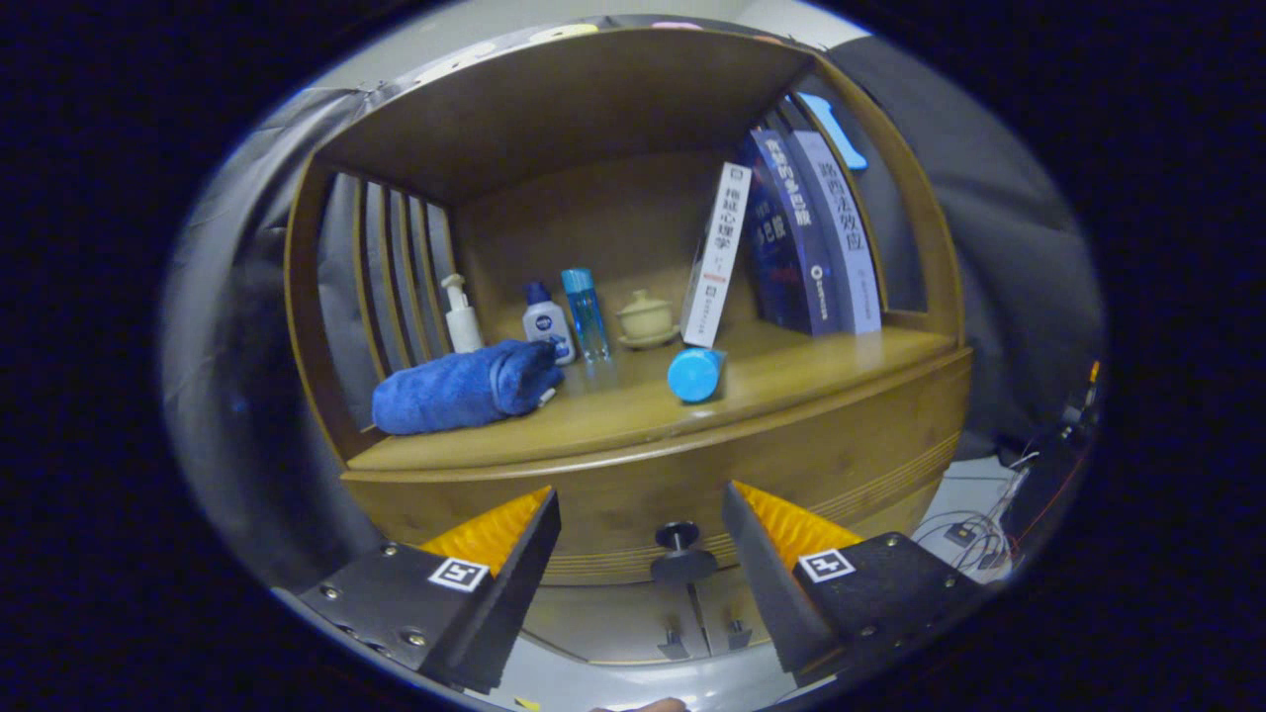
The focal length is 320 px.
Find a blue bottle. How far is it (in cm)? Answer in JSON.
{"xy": [586, 311], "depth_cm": 41.7}
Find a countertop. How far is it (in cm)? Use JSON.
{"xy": [612, 415], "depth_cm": 20.8}
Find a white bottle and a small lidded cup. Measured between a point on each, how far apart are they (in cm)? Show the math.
White bottle: pixel (546, 326), depth ~ 43.1 cm
Small lidded cup: pixel (647, 319), depth ~ 39.7 cm
Gap in the image plane ~ 13.8 cm
Depth gap = 43.1 - 39.7 = 3.4 cm
Total distance = sqrt(gap in the image plane**2 + depth gap**2) = sqrt(13.8**2 + 3.4**2) = 14.2 cm
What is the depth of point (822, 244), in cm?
26.1
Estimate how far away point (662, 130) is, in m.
0.356
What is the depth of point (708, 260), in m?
0.324
